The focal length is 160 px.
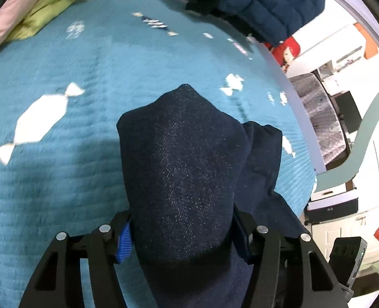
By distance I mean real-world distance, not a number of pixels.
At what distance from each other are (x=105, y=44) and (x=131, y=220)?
0.34m

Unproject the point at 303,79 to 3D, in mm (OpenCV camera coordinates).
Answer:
(700, -458, 694)

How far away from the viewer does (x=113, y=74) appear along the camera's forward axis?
230 millimetres

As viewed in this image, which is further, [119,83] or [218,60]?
[218,60]

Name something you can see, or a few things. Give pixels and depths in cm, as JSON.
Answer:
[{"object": "teal bed quilt", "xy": [63, 171], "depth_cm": 14.9}]

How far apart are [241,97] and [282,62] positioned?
1009 mm

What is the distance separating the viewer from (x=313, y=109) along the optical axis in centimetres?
64.4

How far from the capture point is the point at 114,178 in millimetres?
183

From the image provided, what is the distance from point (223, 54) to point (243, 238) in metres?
0.59

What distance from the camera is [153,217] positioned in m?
0.08

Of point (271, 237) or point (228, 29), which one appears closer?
point (271, 237)

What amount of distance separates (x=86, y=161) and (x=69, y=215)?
0.07 meters

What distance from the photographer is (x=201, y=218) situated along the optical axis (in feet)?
0.28

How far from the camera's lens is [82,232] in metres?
0.14

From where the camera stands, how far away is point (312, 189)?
21.52 inches

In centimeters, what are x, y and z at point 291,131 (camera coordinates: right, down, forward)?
(45.9, -10.2, 59.4)

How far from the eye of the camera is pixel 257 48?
82.7 cm

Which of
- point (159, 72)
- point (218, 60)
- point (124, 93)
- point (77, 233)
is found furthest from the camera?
point (218, 60)
